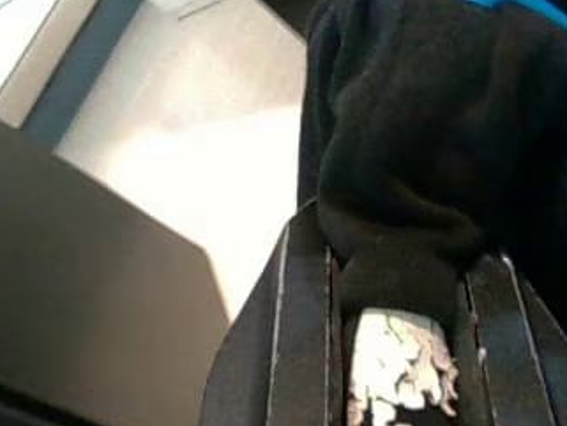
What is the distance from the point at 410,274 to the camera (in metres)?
0.078

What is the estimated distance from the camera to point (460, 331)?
3.04 inches

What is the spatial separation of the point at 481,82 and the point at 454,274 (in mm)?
23

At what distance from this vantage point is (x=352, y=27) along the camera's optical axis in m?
0.088

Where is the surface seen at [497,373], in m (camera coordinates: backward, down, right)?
(-0.070, 0.015, 0.021)

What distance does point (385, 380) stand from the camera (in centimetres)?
7.2

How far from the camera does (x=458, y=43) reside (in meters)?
0.082

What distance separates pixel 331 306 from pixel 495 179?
0.025 m

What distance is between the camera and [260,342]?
7.6 centimetres

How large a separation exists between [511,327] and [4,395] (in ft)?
3.063

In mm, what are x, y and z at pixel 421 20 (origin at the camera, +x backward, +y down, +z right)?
(-83, -23, 17)

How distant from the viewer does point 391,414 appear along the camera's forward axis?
70mm

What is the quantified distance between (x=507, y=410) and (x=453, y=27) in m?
0.043

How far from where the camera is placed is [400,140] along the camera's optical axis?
0.264 ft

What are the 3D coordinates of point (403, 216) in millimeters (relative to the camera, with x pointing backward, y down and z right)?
(-81, 0, 14)

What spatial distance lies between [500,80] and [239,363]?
0.043m

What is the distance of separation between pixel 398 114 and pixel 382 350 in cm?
2.6

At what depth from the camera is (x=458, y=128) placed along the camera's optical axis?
8.1cm
